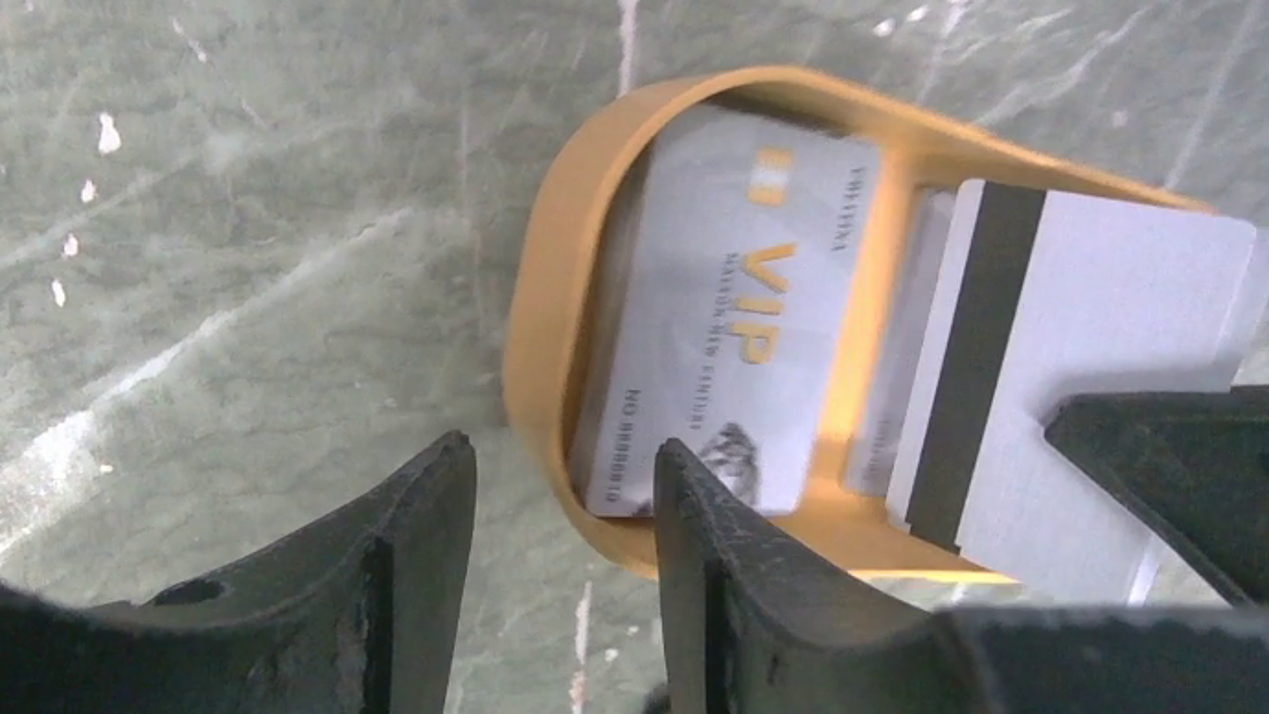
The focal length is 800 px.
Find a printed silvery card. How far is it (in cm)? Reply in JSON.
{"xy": [1104, 293], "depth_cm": 16.2}
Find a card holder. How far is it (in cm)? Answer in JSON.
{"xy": [865, 541], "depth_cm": 19.8}
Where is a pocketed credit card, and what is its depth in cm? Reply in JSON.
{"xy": [756, 194], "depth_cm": 16.1}
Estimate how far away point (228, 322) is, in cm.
15.7
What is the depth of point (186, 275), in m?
0.15
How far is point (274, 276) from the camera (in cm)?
15.8
